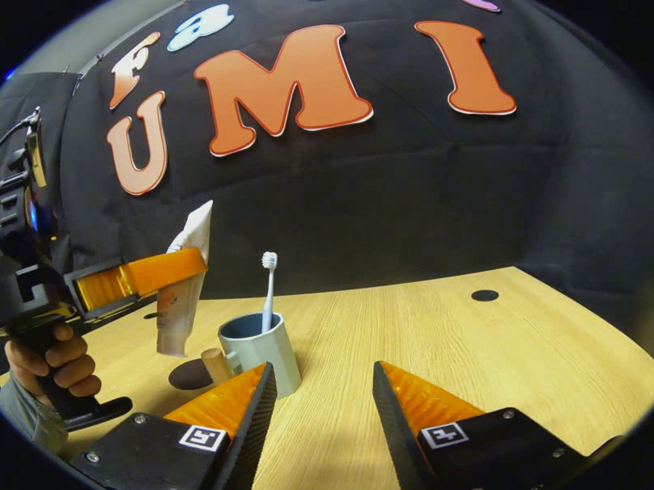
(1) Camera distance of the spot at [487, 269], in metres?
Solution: 0.513
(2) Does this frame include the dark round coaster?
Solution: yes
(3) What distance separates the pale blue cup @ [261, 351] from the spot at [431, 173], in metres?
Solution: 0.445
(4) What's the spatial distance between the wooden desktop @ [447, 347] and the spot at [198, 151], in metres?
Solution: 0.638
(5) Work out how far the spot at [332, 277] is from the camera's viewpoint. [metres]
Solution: 0.587
